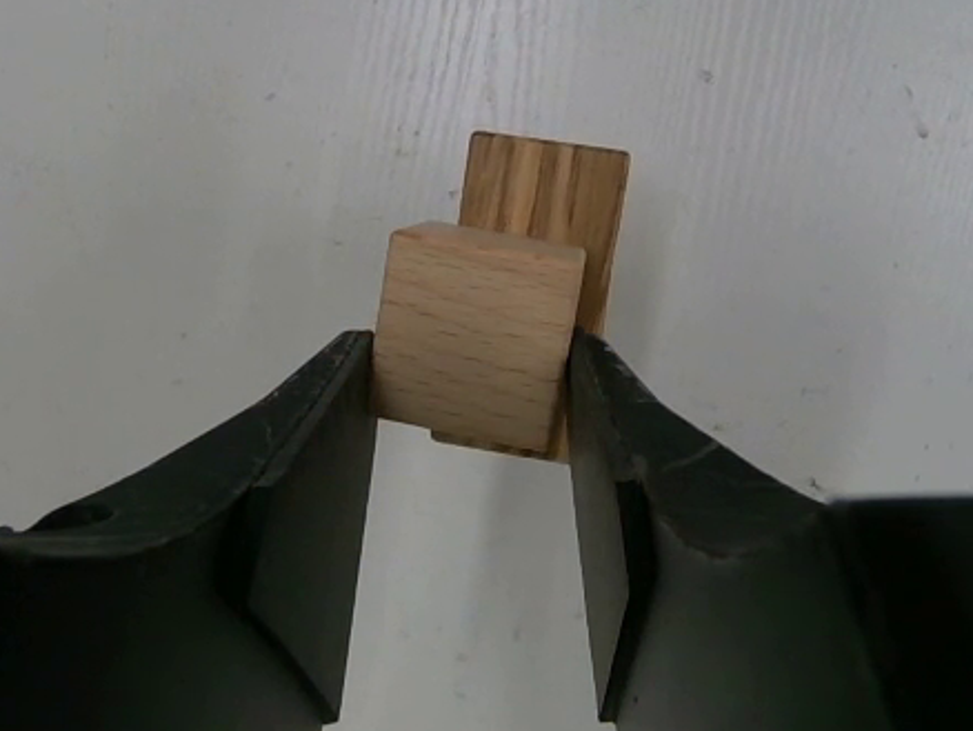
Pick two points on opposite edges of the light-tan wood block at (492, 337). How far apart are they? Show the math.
Physical size ≈ 2.9 cm
Edges: (379, 319), (568, 350)
Size in pixels = √((568 - 379)² + (350 - 319)²) = 192 px
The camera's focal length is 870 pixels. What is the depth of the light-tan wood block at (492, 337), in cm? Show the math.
Distance from the camera = focal length × physical size / size in pixels = 870 × 2.9 / 192 = 13.1 cm
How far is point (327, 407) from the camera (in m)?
0.108
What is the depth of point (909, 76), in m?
0.247
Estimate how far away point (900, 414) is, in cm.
25.8
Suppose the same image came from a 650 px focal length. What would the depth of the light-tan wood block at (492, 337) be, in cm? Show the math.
Distance from the camera = focal length × physical size / size in pixels = 650 × 2.9 / 192 = 9.8 cm
